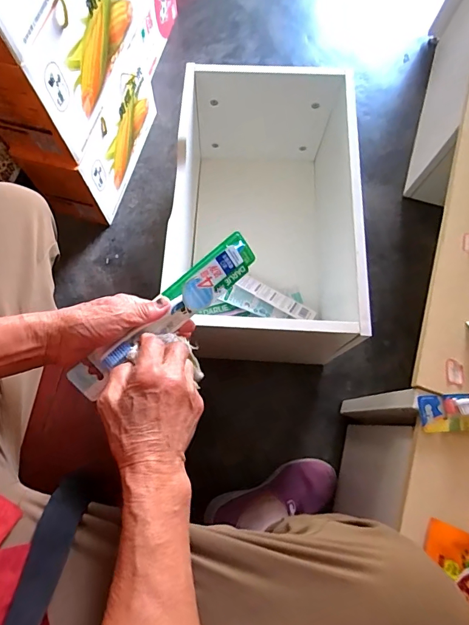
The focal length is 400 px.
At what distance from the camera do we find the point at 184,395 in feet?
1.107

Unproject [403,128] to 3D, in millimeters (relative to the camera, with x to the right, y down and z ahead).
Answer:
(415, -458, 980)

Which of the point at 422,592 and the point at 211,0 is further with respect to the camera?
the point at 211,0

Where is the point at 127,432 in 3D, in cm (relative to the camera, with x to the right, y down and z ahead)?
(-8.4, 9.3, 31.3)

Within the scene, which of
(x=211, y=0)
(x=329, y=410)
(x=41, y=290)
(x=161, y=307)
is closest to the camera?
(x=161, y=307)

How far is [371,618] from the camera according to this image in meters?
0.287

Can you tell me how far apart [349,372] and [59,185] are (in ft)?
2.241

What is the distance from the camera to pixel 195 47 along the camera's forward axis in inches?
39.36

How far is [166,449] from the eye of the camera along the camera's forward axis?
1.043 ft

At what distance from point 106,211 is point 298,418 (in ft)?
1.942

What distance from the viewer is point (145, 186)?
903 mm

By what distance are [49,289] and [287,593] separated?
0.378 metres

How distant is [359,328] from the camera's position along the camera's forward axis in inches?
21.85

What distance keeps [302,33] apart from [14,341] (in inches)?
43.33

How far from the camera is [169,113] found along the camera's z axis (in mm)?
950

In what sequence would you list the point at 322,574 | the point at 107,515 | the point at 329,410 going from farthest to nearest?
the point at 329,410 > the point at 107,515 > the point at 322,574

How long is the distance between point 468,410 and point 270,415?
40.5 centimetres

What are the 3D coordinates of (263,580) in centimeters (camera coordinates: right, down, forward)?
(2.0, 19.2, 30.4)

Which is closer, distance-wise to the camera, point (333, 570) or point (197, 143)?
point (333, 570)

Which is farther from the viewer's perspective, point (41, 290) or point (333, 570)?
point (41, 290)

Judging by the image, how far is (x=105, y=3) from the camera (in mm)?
591

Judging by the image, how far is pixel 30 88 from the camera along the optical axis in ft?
1.667

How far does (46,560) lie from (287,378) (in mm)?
579
